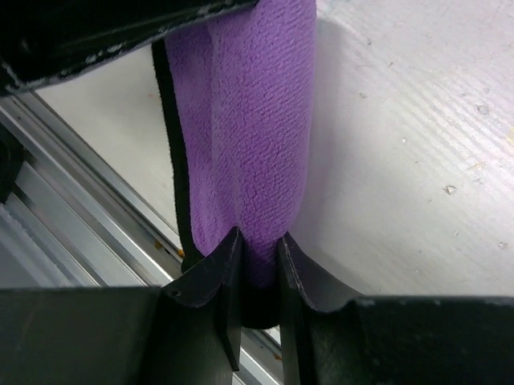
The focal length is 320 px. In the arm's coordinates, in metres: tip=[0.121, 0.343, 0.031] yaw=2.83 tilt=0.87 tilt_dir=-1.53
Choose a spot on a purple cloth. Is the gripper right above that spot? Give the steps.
Purple cloth: pixel (242, 67)
Spot straight below the gripper: (260, 235)
Error right in the picture ~ 0.005 m (as if seen from straight overhead; perspective puts the point's pixel left of the landing spot)
Error up in the picture ~ 0.068 m
Picture right, in the arm's axes = (cos(yaw), sin(yaw)) = (cos(2.83), sin(2.83)) = (-0.952, 0.307)
Picture up, in the arm's axes = (-sin(yaw), cos(yaw)) = (-0.307, -0.952)
Move = error right * picture right + error up * picture up = 0.005 * (-0.952, 0.307) + 0.068 * (-0.307, -0.952) = (-0.026, -0.063) m
Target = tip + move = (0.121, 0.343) + (-0.026, -0.063) = (0.095, 0.280) m
Length of the move = sqrt((-0.026)**2 + (-0.063)**2) = 0.068 m
Lined up (within 0.02 m)? 0.068 >= 0.02, so no
